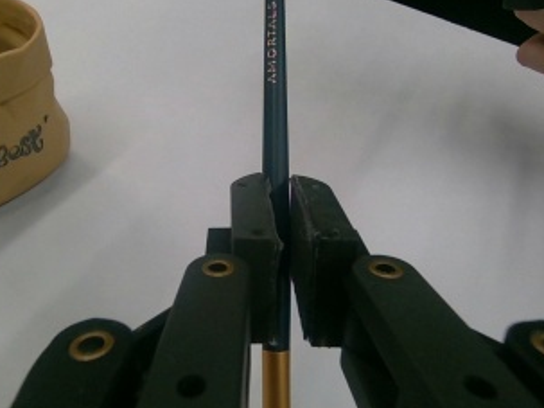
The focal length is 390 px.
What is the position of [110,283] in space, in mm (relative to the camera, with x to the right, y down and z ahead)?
(-76, 37, 178)

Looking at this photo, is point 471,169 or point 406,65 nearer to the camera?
point 471,169

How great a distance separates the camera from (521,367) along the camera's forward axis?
0.194 ft

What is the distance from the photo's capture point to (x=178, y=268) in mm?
191

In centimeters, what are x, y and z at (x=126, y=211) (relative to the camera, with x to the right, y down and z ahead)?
(-7.9, 0.4, 20.5)

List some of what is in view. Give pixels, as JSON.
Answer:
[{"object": "pencil", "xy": [275, 88]}]

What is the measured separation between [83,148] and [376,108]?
8.73 inches

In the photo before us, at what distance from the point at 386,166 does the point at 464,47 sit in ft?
0.759

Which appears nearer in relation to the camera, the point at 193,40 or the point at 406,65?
the point at 193,40

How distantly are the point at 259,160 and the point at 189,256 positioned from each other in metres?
0.085

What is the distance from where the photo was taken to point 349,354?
7.9 centimetres

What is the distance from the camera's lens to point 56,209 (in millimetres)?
196

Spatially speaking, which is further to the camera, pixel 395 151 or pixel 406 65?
pixel 406 65

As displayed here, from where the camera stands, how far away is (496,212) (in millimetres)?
272

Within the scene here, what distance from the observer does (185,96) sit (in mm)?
279

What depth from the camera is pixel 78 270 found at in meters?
0.178

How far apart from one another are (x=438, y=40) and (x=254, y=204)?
414 millimetres

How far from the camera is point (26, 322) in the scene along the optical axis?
0.517 ft
